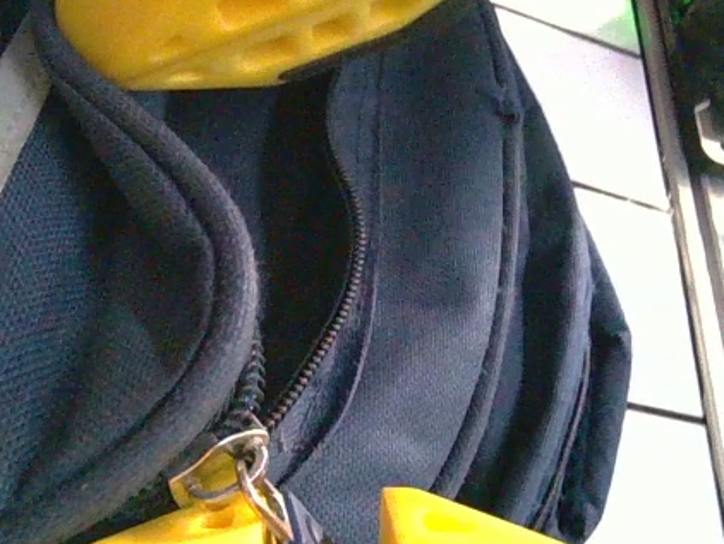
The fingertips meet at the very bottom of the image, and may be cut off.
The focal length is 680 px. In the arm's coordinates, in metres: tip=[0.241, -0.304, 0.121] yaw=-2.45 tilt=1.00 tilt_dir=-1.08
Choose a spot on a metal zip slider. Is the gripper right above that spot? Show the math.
Metal zip slider: at (229, 469)
Going straight down, the gripper lands at: (329, 522)
Gap right in the image ≈ -0.015 m
Gap up in the image ≈ 0.004 m
Image right, in the arm's axes = (cos(yaw), sin(yaw)) = (cos(-2.45), sin(-2.45)) = (-0.770, -0.638)
Image up, in the arm's axes = (-sin(yaw), cos(yaw)) = (0.638, -0.770)
Move = gap right * image right + gap up * image up = -0.015 * (-0.770, -0.638) + 0.004 * (0.638, -0.770) = (0.014, 0.006) m
New position = tip + move = (0.241, -0.304) + (0.014, 0.006) = (0.255, -0.298) m
Length of the move = sqrt(0.014^2 + 0.006^2) = 0.015 m
Lined up (within 0.02 m)? 0.015 < 0.02, so yes
